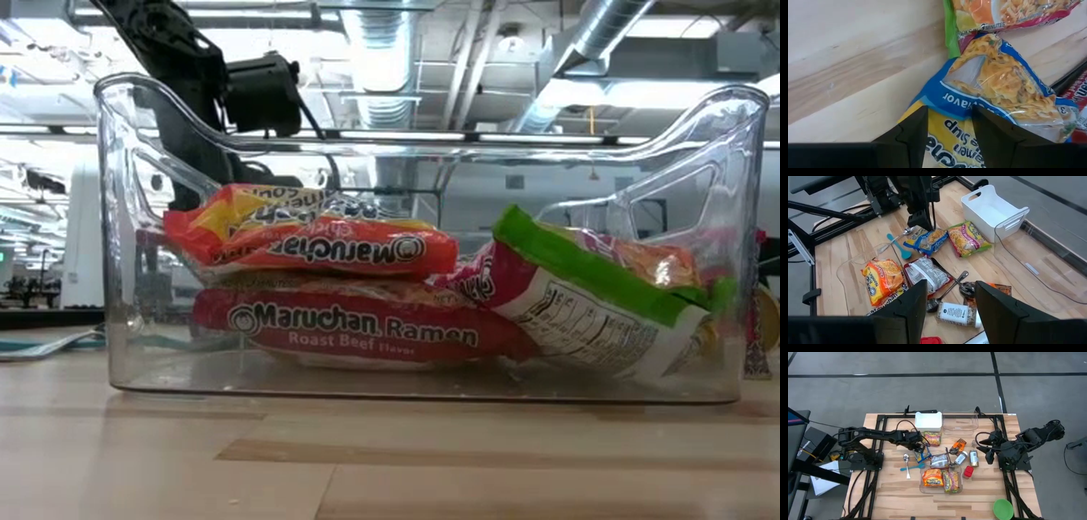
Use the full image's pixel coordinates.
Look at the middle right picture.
For a straight-on approach to the small bottle at (956, 313), what lateral and vertical repositioning does the gripper need first (centimeters)? Count right and down as positive. [+3, +19]
What's the depth of the metal spoon at (951, 285) in this frame (centimeters)? 45
